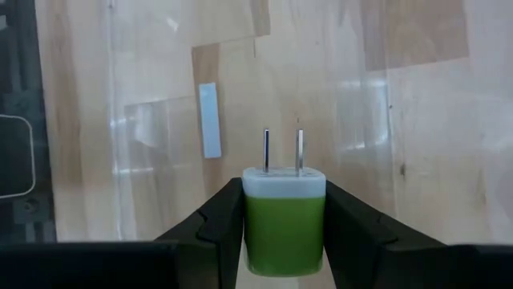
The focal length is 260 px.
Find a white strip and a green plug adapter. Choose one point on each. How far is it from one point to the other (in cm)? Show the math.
White strip: at (208, 119), depth: about 13.8 cm
Green plug adapter: at (285, 225), depth: about 8.3 cm
Gap across the image: about 5.3 cm
Depth gap = 13.8 - 8.3 = 5.5 cm
Straight-line distance = sqrt(gap across the image^2 + depth gap^2) = sqrt(5.3^2 + 5.5^2) = 7.6 cm
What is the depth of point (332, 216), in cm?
8.5
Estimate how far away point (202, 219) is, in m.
0.069
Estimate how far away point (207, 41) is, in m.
0.138
